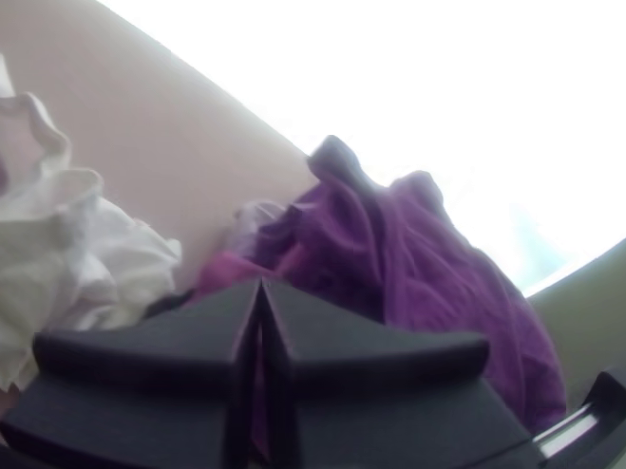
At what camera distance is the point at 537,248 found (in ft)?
2.091

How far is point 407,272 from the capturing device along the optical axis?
0.654 ft

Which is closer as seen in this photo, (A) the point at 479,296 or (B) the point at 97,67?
(A) the point at 479,296

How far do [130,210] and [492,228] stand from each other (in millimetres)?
690

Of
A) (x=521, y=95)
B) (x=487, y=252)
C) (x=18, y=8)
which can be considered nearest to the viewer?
(x=18, y=8)

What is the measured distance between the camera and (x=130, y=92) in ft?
1.111

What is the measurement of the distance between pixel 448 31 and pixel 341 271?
1.644 ft

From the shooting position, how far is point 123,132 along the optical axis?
12.20 inches

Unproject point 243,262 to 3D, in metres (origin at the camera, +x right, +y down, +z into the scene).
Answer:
(-0.044, 0.018, 0.207)

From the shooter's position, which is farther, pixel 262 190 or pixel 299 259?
pixel 262 190

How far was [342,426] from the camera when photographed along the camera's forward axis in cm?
3.7

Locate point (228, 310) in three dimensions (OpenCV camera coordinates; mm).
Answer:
(-18, 17, 67)

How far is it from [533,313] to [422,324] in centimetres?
17.1

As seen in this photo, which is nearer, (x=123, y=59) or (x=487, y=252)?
(x=123, y=59)

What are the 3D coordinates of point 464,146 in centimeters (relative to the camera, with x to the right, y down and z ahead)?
(30.0, -16.0, 56.8)

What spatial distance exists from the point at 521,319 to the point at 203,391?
0.282 meters

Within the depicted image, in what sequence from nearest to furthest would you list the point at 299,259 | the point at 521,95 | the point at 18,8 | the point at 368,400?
1. the point at 368,400
2. the point at 299,259
3. the point at 18,8
4. the point at 521,95

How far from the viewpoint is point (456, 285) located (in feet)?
0.693

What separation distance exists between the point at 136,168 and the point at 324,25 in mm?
417

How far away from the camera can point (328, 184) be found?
0.213 m

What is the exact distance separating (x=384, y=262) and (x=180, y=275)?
0.192 meters

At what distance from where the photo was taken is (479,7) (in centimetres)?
39.6

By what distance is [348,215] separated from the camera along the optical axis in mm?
195
